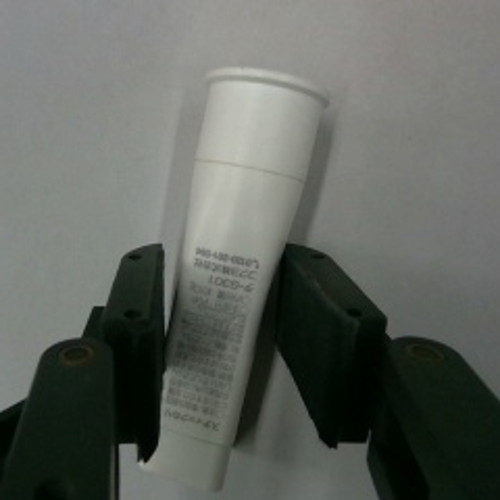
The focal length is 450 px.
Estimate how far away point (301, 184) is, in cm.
9.3
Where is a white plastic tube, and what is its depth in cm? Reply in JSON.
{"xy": [267, 105], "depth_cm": 8.6}
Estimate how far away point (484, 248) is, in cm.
10.1
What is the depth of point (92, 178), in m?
0.121
